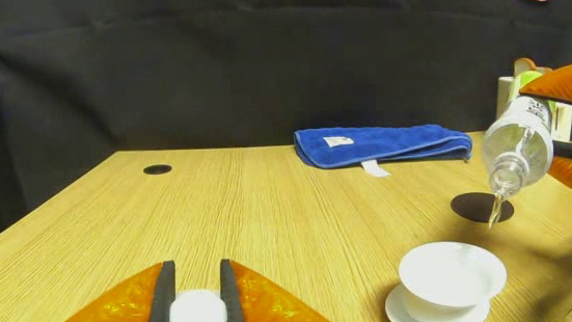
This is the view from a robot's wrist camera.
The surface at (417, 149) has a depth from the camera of 65cm.
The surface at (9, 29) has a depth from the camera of 49cm.
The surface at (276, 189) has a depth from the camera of 56cm.
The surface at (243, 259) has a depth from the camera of 35cm.
